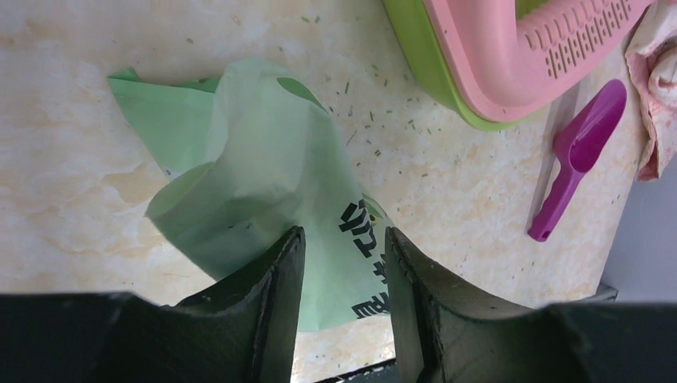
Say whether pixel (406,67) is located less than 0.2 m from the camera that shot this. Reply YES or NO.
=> NO
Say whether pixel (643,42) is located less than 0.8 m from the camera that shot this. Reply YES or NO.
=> YES
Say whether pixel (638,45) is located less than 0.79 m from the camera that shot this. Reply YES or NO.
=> YES
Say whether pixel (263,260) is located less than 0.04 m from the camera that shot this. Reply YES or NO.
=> NO
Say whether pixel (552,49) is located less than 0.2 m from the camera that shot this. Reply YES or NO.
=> NO
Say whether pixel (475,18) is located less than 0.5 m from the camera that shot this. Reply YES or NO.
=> YES
